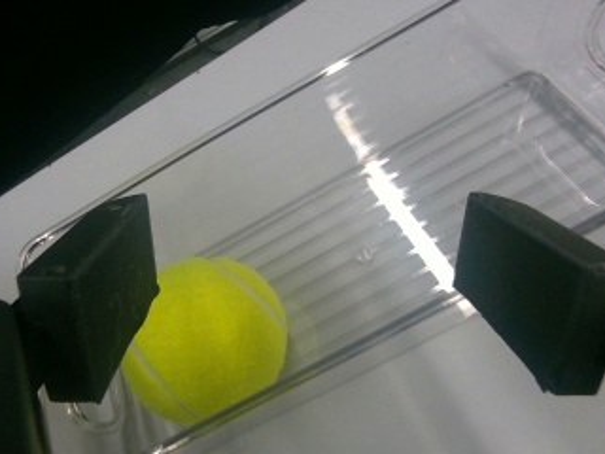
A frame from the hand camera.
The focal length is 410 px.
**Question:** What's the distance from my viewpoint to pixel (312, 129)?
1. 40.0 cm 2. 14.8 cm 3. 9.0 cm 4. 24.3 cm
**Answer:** 4. 24.3 cm

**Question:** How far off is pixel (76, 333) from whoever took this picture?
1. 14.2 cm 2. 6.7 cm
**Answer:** 2. 6.7 cm

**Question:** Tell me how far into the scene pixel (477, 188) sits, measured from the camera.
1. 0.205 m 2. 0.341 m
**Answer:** 1. 0.205 m

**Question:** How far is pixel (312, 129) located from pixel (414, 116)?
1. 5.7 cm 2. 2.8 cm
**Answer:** 1. 5.7 cm

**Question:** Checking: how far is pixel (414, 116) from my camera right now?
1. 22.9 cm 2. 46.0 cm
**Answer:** 1. 22.9 cm

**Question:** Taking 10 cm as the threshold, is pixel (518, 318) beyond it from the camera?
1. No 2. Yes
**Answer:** 1. No

